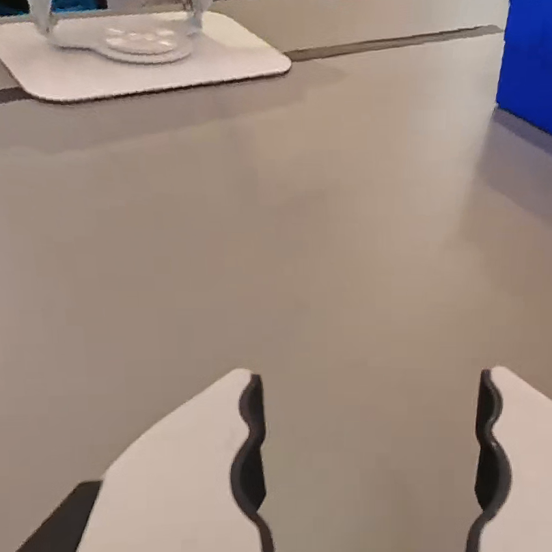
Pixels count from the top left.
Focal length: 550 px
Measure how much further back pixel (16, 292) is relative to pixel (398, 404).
7 cm, approximately.

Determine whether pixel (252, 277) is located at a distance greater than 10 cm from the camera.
yes

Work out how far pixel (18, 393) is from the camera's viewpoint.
I'd estimate 26 cm.

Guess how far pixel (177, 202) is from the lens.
Pixel (177, 202) sits about 39 cm away.

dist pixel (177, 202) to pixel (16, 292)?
My estimate is 12 cm.

